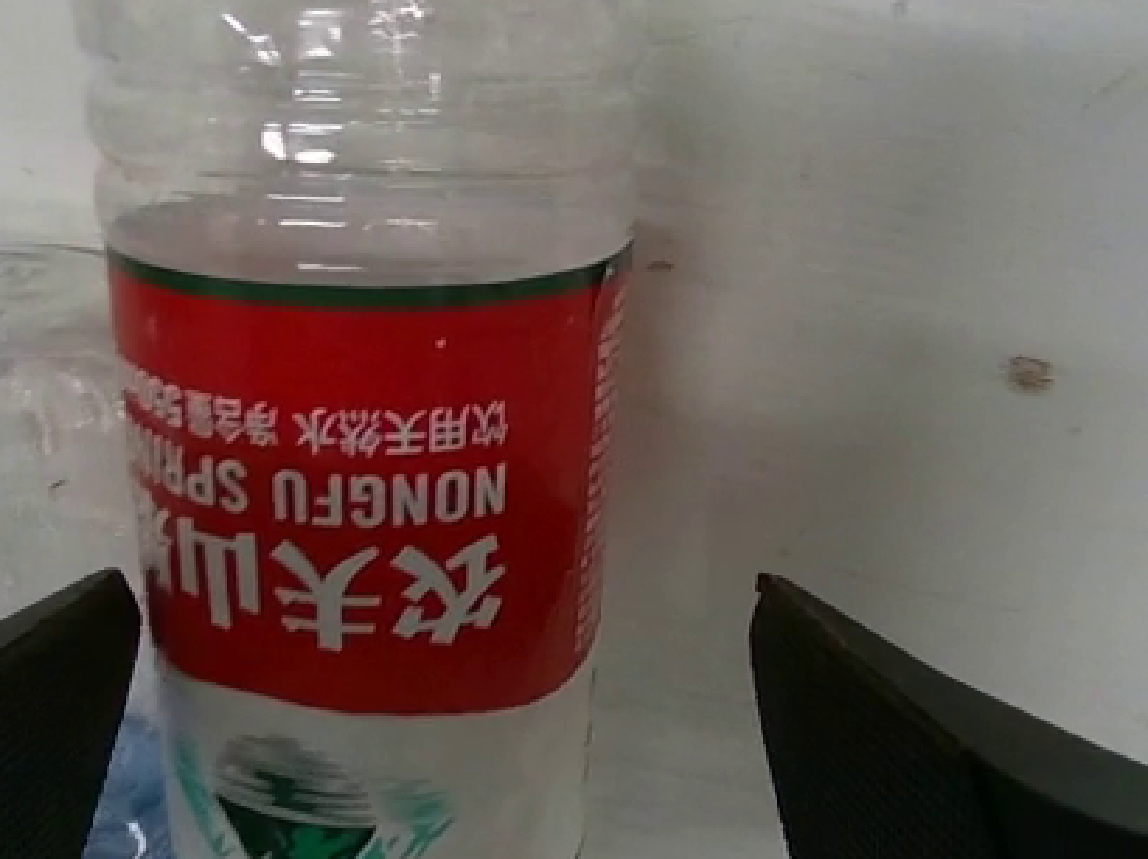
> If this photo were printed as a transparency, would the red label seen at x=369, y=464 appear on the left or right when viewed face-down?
right
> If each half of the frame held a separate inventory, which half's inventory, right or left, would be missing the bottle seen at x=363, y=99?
right
